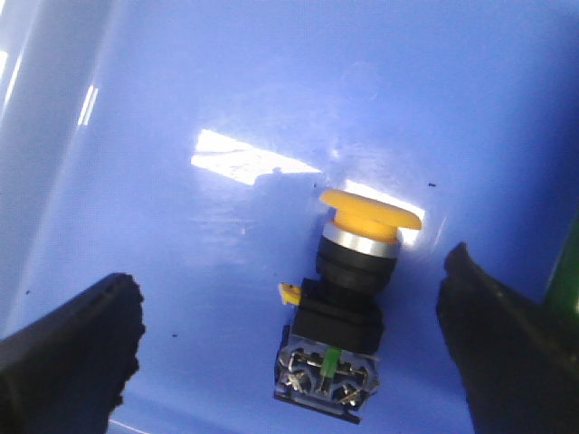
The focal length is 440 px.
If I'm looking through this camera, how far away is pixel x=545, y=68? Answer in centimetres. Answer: Looks like 18.2 centimetres.
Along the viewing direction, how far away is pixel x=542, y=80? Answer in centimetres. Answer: 18.2 centimetres or so.
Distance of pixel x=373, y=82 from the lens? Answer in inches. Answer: Approximately 7.3 inches.
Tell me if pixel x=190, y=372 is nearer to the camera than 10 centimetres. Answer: no
